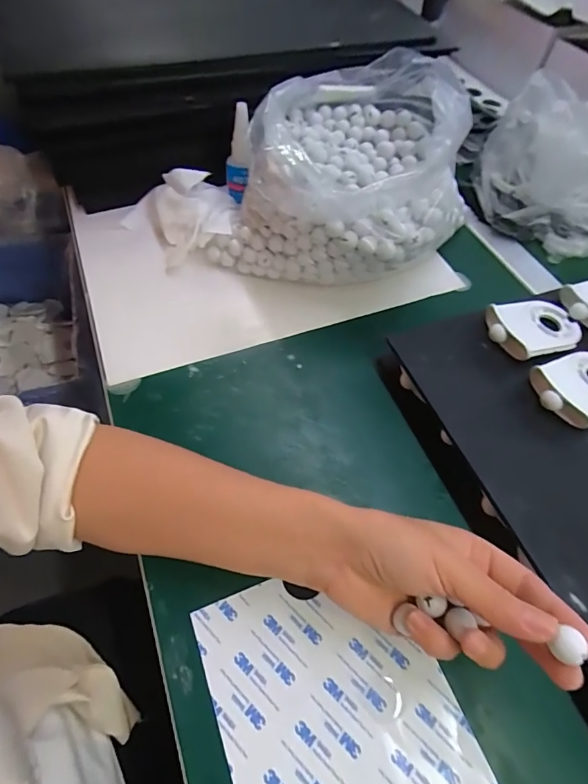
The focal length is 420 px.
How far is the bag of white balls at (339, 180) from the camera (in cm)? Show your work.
Edges: (214, 236), (450, 236)
Physical size ≈ 24.8 cm
Size in pixels = 450 - 214 = 236 px
Distance = focal length * physical size / size in pixels = 420 * 24.8 / 236 = 44.1 cm
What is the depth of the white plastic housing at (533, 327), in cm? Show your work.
Edges: (487, 335), (580, 326)
Physical size ≈ 8.3 cm
Size in pixels = sqrt((580 - 487)^2 + (335 - 326)^2) = 93 px
Distance = focal length * physical size / size in pixels = 420 * 8.3 / 93 = 37.5 cm
